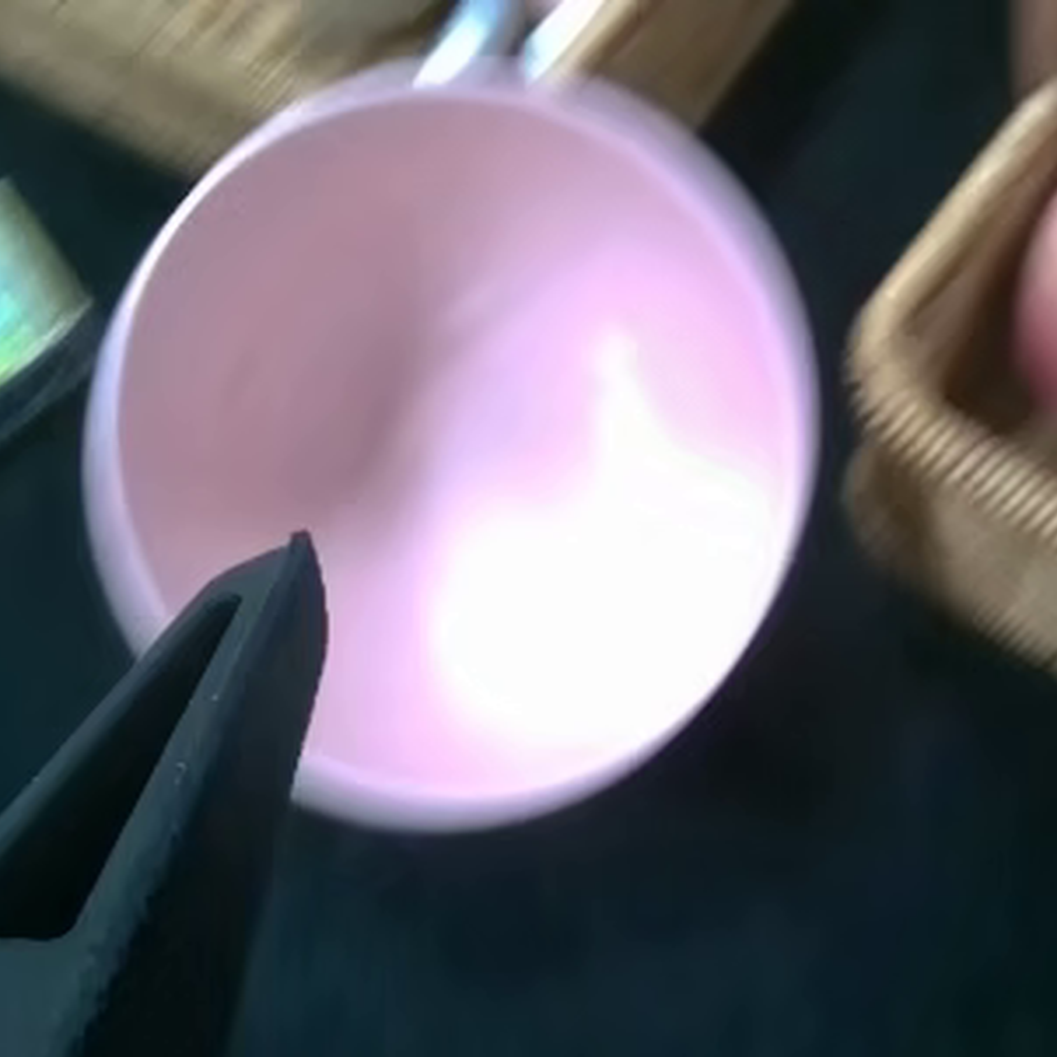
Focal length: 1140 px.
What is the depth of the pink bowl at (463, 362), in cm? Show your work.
True size ≈ 15.0 cm
Opposite edges: (196, 193), (722, 676)
Apparent size = √((722 - 196)² + (676 - 193)²) = 714 px
Distance = focal length · true size / apparent size = 1140 · 15.0 / 714 = 23.9 cm
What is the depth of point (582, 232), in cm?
23.5
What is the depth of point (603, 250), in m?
0.235
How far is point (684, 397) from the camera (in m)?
0.234
